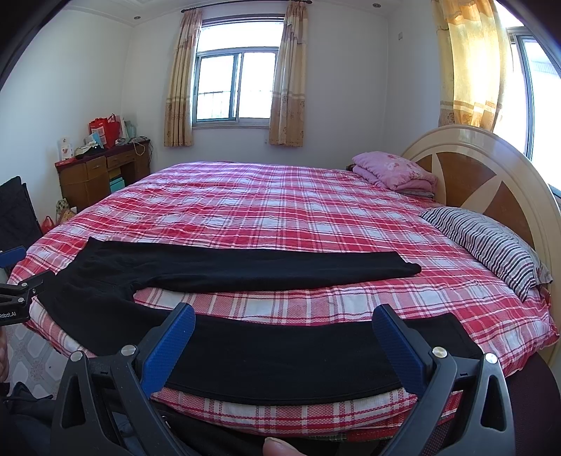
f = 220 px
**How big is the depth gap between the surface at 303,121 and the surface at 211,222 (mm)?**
I'd say 1392mm.

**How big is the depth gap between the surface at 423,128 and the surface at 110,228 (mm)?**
I'd say 767mm.

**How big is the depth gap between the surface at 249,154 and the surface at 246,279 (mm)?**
I'd say 1898mm.

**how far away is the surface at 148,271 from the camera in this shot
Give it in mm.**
Close to 384mm.

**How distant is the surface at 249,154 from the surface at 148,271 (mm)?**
It comes to 2168mm.

